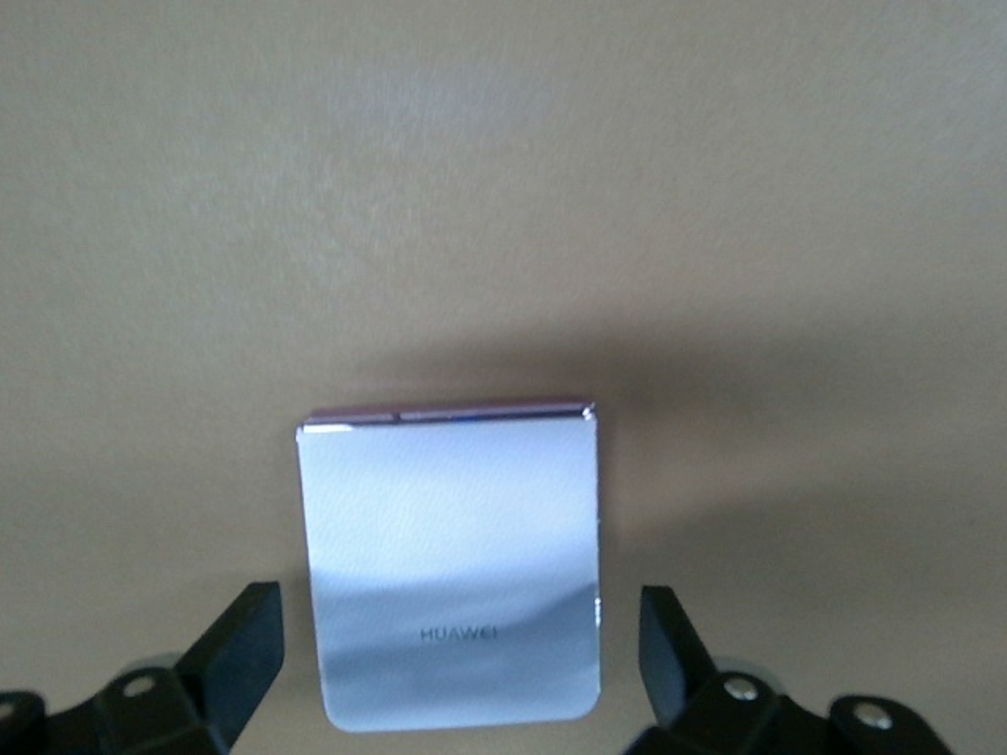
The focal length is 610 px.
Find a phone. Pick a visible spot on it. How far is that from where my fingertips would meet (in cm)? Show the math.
Where the fingertips would meet: pixel (467, 601), depth ≈ 16.4 cm
Phone: pixel (452, 515), depth ≈ 15.1 cm
Forward = object depth − fingertip depth = 15.1 − 16.4 = -1.3 cm
Right of the fingertips ≈ -0.3 cm
Down from the fingertips ≈ -2.6 cm
Straight-line distance = √(forward² + right² + down²) = √((-1.3)² + (-0.3)² + (-2.6)²) = 2.9 cm
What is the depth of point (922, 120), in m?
0.153
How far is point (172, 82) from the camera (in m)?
0.152
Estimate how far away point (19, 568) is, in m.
0.171
